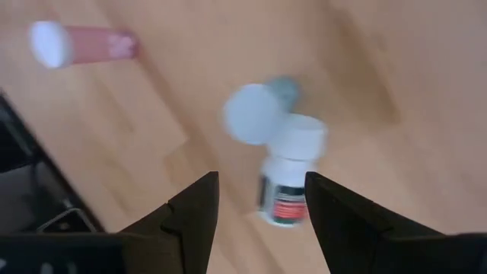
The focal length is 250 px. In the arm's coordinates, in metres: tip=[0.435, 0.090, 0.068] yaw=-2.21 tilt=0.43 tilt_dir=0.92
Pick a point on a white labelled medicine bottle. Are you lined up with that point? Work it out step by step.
White labelled medicine bottle: at (288, 183)
Spot straight below the gripper: (279, 160)
Offset right in the image ~ 0.006 m
Offset up in the image ~ -0.012 m
Image right, in the arm's axes = (cos(yaw), sin(yaw)) = (cos(-2.21), sin(-2.21)) = (-0.597, -0.803)
Image up, in the arm's axes = (-sin(yaw), cos(yaw)) = (0.803, -0.597)
Move = offset right * image right + offset up * image up = 0.006 * (-0.597, -0.803) + (-0.012) * (0.803, -0.597) = (-0.013, 0.002) m
New position = tip + move = (0.435, 0.090) + (-0.013, 0.002) = (0.422, 0.092) m
Distance to move = sqrt((-0.013)**2 + 0.002**2) = 0.013 m
Lined up (within 0.02 m)? 0.013 < 0.02, so yes
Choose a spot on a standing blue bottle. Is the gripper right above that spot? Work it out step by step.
Standing blue bottle: at (255, 114)
Spot straight below the gripper: (279, 160)
Offset right in the image ~ -0.007 m
Offset up in the image ~ 0.027 m
Image right, in the arm's axes = (cos(yaw), sin(yaw)) = (cos(-2.21), sin(-2.21)) = (-0.597, -0.803)
Image up, in the arm's axes = (-sin(yaw), cos(yaw)) = (0.803, -0.597)
Move = offset right * image right + offset up * image up = -0.007 * (-0.597, -0.803) + 0.027 * (0.803, -0.597) = (0.026, -0.010) m
New position = tip + move = (0.435, 0.090) + (0.026, -0.010) = (0.461, 0.080) m
Distance to move = sqrt(0.026**2 + (-0.010)**2) = 0.028 m
Lined up (within 0.02 m)? 0.028 >= 0.02, so no
